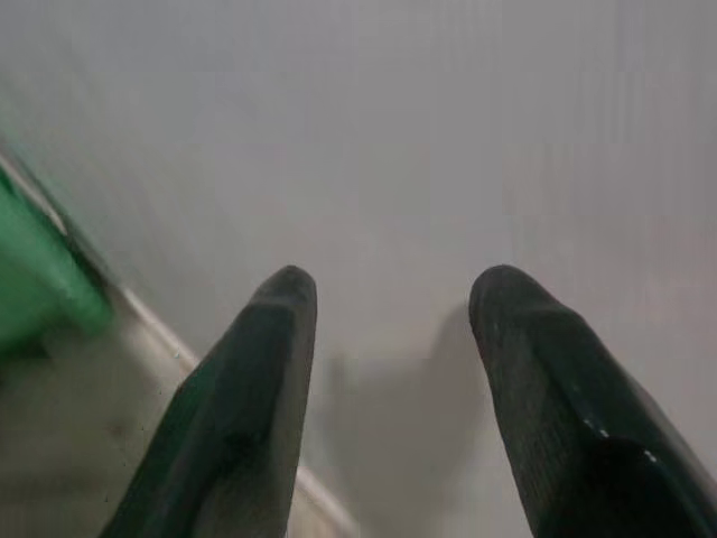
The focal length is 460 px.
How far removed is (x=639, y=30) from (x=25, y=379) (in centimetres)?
103.6

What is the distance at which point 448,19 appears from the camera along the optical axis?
95 millimetres

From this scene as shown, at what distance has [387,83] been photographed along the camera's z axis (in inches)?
4.39

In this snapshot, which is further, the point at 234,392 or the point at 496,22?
the point at 496,22

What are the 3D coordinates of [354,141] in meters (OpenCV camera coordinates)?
(-0.001, -0.034, 0.128)

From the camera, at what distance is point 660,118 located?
0.268 feet

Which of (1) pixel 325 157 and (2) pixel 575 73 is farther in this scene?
(1) pixel 325 157

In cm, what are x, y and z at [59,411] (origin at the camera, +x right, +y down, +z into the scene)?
(-57.7, 28.6, 87.2)

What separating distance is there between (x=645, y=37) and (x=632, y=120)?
0.014 meters

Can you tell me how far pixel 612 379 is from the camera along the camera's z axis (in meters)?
0.063

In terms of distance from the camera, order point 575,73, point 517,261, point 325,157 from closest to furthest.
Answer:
1. point 575,73
2. point 517,261
3. point 325,157

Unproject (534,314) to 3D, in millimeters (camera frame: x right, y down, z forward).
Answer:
(30, 9, 77)

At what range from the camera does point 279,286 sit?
0.089 m

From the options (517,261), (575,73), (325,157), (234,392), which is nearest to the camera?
(234,392)

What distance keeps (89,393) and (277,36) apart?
978 mm

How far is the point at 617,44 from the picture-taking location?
0.080 meters

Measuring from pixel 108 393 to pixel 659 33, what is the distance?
105.3 centimetres

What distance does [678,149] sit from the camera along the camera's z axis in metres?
0.082

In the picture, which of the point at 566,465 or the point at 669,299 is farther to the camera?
the point at 669,299

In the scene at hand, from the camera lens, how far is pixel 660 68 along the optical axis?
78mm

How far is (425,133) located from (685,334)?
0.072m

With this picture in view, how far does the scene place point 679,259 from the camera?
0.296 feet
